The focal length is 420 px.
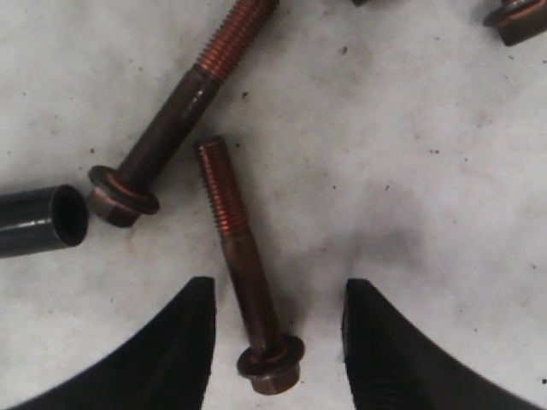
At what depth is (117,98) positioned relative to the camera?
0.12 meters

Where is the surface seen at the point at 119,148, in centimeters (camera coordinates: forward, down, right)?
(12.4, -1.1, -4.5)

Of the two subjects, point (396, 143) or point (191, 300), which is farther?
point (396, 143)

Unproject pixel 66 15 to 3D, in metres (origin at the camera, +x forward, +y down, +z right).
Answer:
(0.117, -0.047, -0.057)

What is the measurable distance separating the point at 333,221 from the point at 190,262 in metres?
0.05

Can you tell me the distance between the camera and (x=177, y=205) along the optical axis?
126mm

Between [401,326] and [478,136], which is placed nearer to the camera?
[401,326]

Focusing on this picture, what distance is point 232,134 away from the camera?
0.397ft

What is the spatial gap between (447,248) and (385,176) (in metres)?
0.03

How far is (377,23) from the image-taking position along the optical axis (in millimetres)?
113

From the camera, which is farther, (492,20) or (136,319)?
(136,319)

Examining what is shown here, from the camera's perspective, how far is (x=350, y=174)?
0.12 metres

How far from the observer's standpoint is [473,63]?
114mm

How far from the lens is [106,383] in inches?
2.62

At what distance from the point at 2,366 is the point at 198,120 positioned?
4.16 inches

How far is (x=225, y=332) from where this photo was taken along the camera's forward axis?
0.13 metres

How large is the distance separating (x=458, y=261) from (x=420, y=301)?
0.02 metres
